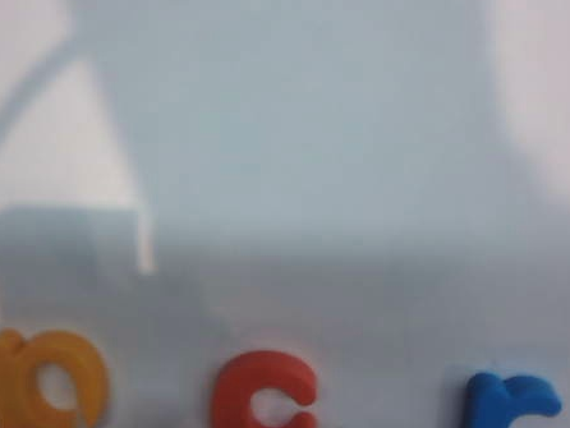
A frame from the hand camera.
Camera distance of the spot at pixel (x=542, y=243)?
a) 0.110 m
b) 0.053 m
a

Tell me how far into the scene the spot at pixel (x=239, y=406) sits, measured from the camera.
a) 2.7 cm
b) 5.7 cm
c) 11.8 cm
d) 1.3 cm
c

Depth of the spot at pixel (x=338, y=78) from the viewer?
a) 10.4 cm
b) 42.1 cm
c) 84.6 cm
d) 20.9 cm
a

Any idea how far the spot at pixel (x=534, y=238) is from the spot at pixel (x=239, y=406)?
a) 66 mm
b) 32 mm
a

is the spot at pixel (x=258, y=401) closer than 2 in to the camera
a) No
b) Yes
a

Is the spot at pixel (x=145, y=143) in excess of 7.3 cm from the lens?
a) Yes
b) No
a

